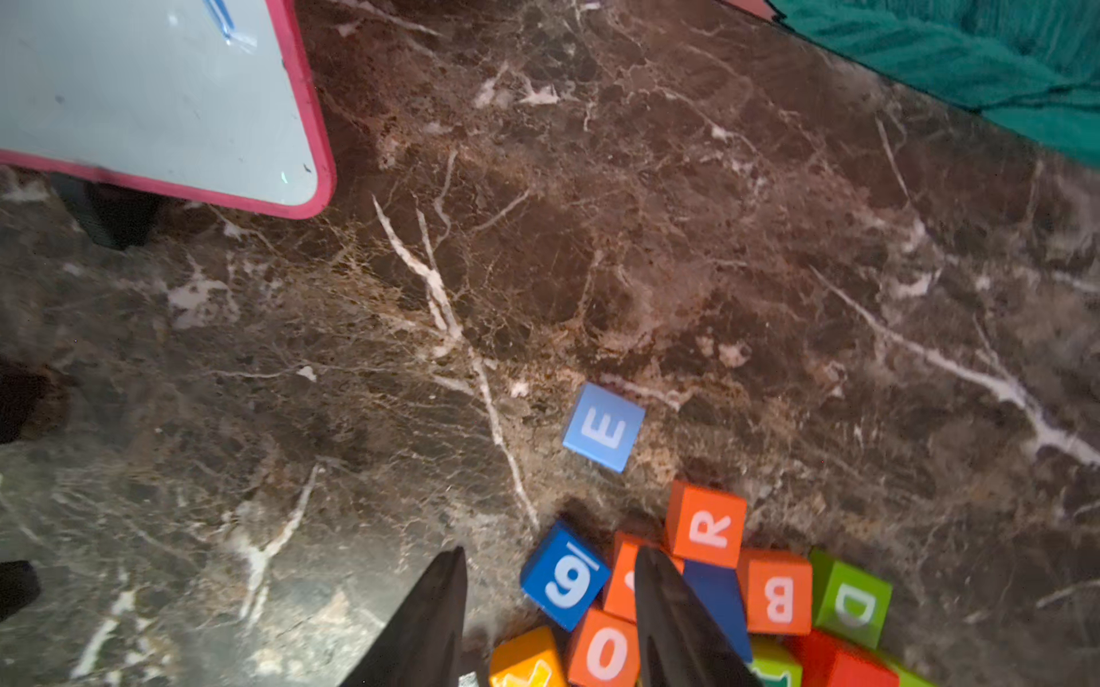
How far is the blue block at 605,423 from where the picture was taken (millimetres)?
Looks like 176 mm.
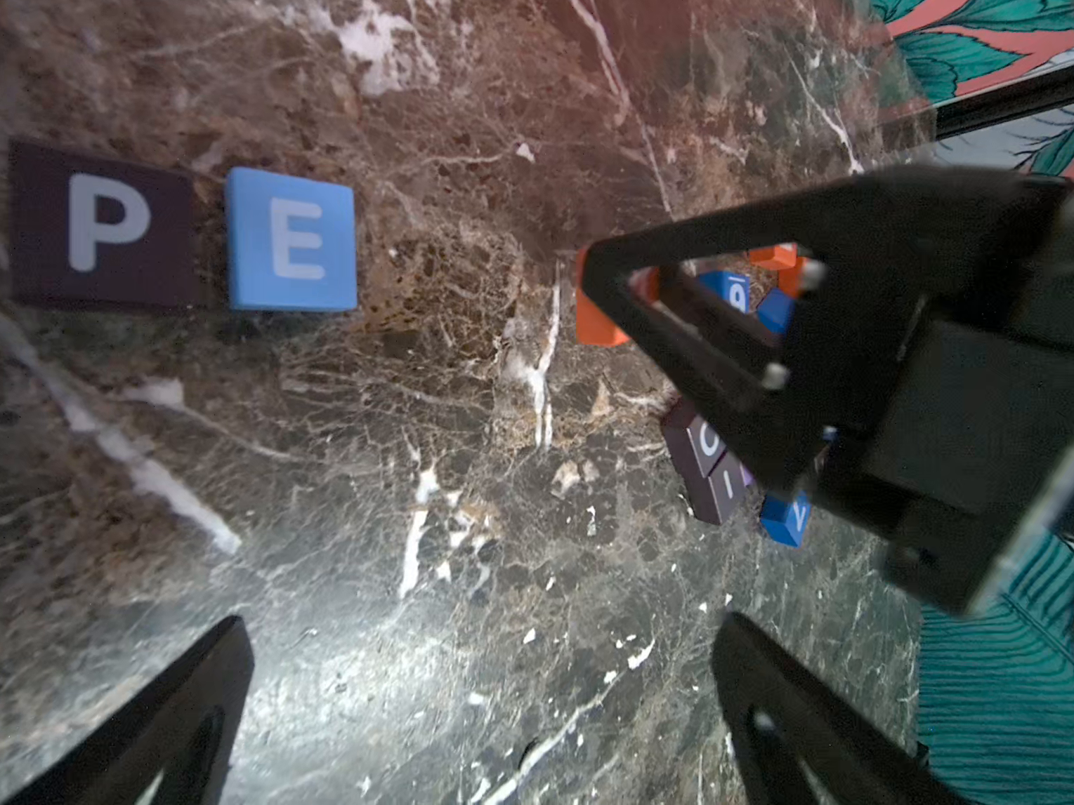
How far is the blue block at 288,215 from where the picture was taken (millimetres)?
Looks like 116 mm.
